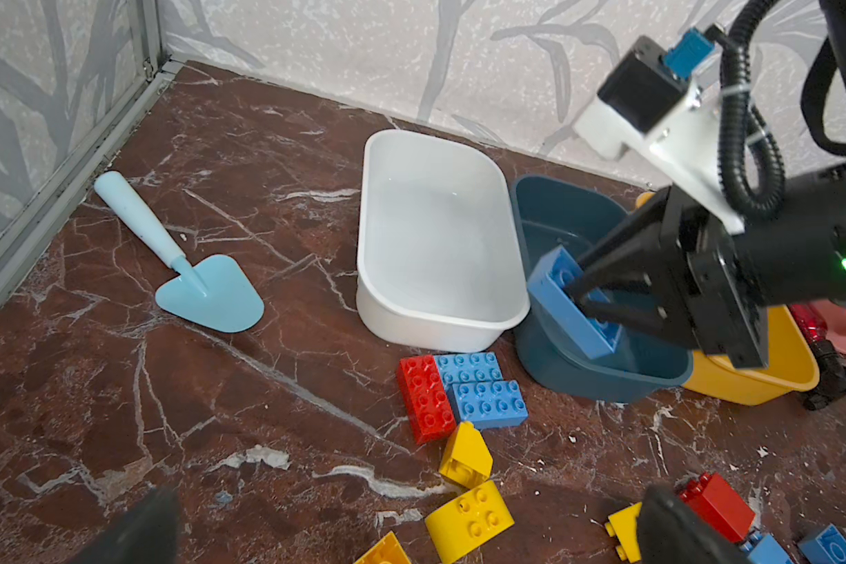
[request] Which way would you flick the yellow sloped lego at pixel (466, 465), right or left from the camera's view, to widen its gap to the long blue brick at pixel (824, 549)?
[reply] left
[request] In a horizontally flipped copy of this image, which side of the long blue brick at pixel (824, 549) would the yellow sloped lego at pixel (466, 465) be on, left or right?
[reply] right
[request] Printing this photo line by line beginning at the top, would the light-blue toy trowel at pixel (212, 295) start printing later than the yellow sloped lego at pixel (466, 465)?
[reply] no
